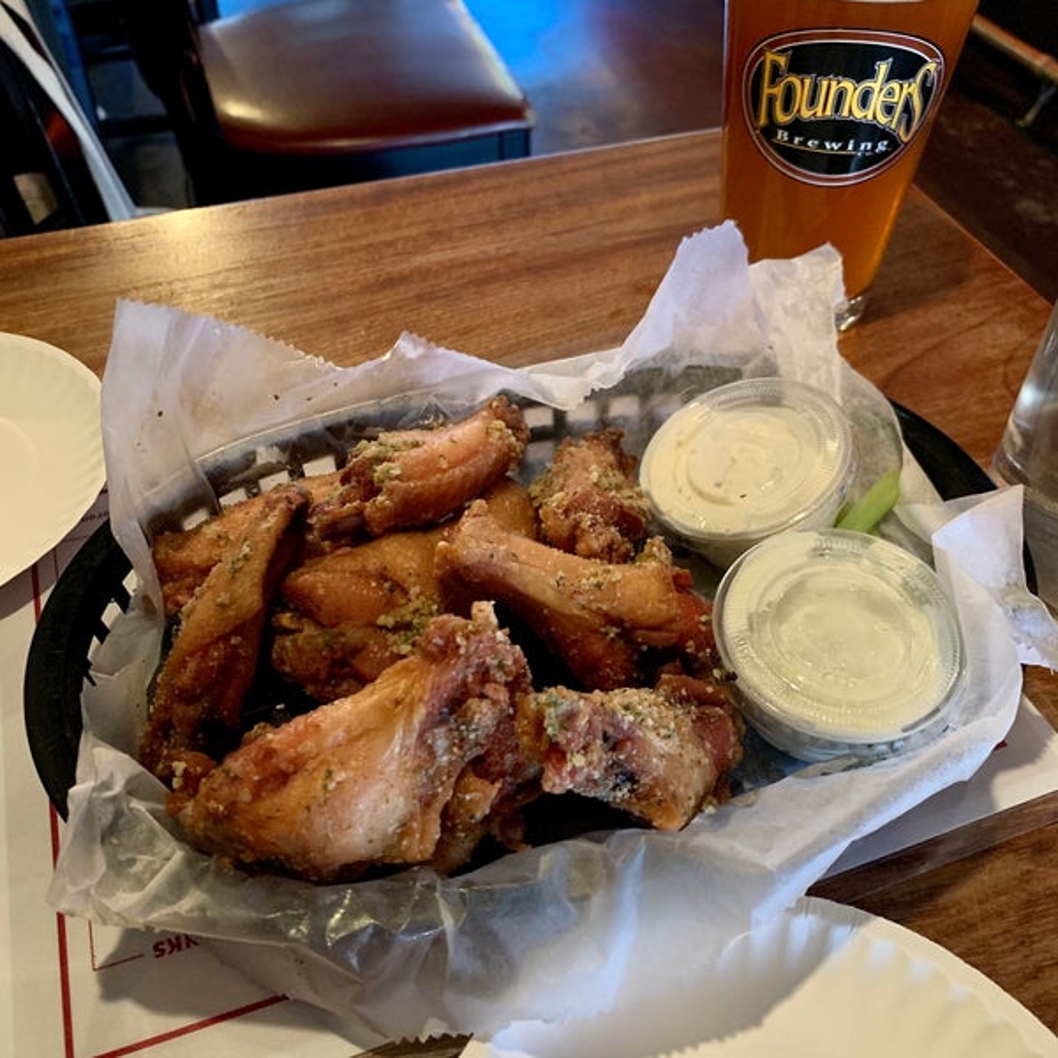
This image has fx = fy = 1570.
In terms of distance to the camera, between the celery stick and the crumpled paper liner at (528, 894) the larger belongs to the celery stick.
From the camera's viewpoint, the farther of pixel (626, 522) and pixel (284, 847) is pixel (626, 522).
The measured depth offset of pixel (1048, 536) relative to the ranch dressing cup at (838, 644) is 72 mm.
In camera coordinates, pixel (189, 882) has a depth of 371 mm.
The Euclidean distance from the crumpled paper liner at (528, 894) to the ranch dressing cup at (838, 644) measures 106 mm.
